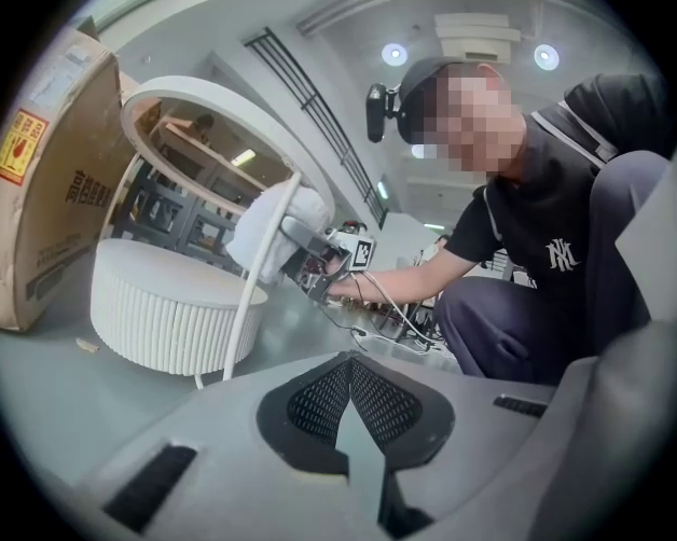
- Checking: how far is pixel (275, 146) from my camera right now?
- Estimated at 6 inches.
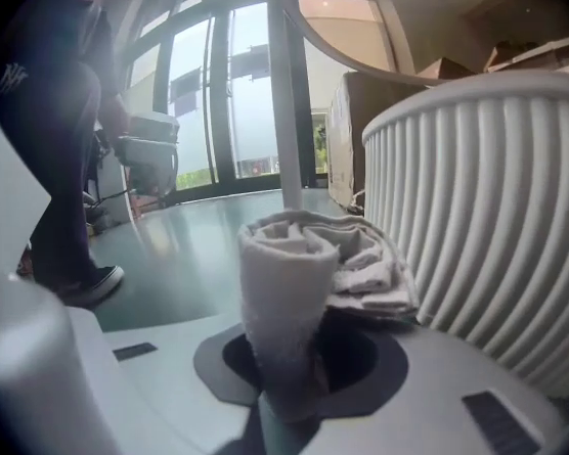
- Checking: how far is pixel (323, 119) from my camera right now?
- Estimated at 48 inches.
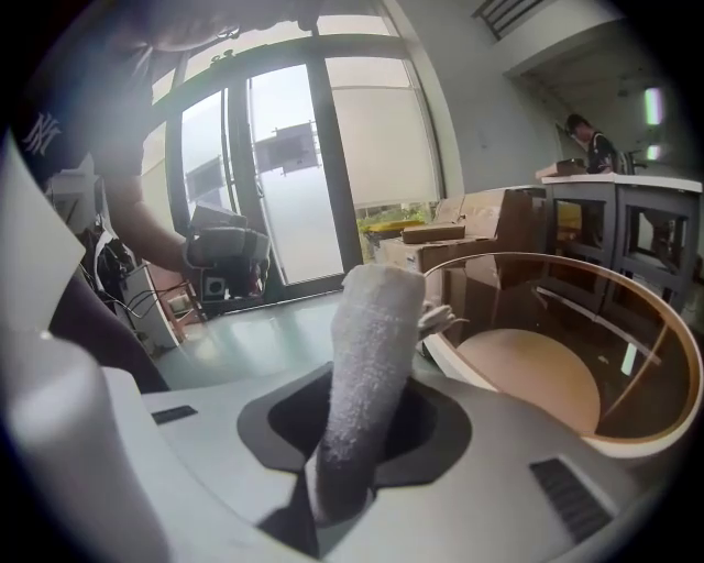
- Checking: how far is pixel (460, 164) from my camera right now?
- Estimated at 42 inches.
